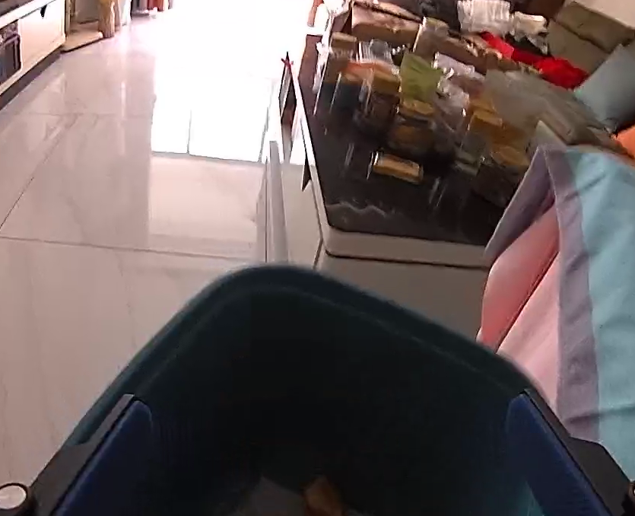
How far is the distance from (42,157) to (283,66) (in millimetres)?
1506

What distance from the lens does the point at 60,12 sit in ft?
6.786

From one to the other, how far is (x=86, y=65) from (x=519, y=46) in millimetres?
2469

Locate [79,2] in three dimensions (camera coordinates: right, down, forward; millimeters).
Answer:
(-1538, -1647, 2398)

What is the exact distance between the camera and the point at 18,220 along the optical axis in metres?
1.177

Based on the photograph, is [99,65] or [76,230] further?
[99,65]

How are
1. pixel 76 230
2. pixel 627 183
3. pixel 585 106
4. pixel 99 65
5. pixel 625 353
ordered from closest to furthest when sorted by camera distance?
pixel 625 353
pixel 627 183
pixel 76 230
pixel 585 106
pixel 99 65

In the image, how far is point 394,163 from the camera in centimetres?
89.3

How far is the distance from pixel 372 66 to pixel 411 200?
1.611 feet

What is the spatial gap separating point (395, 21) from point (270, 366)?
231.8 centimetres

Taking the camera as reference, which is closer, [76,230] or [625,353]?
[625,353]

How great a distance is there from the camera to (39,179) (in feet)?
4.415

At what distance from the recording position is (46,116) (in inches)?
65.83

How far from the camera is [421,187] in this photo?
0.885 m

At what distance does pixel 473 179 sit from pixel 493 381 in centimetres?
78.2

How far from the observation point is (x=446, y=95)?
38.89 inches

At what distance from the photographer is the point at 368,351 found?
23.8 centimetres

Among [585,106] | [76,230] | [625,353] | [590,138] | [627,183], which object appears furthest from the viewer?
[585,106]

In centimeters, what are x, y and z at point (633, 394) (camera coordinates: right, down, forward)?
(13.5, 5.8, 16.1)

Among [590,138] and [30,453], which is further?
[590,138]

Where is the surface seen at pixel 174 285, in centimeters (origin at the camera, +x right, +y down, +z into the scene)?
(-35.7, 6.6, 112.9)

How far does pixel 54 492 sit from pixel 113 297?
3.562 ft

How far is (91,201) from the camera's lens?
1.311 m
